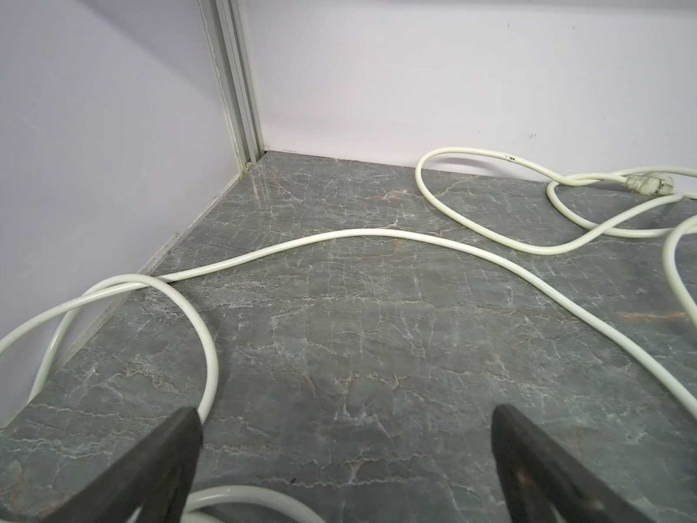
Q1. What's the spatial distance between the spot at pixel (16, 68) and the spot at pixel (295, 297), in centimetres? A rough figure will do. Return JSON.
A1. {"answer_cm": 26}

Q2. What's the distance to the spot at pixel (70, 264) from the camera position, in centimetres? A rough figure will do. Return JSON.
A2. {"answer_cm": 26}

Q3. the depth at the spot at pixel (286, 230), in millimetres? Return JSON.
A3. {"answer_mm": 318}

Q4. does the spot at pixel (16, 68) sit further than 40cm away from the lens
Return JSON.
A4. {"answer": false}

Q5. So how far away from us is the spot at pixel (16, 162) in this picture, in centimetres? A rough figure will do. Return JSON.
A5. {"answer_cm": 21}

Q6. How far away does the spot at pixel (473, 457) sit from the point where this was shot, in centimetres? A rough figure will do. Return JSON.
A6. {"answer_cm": 17}

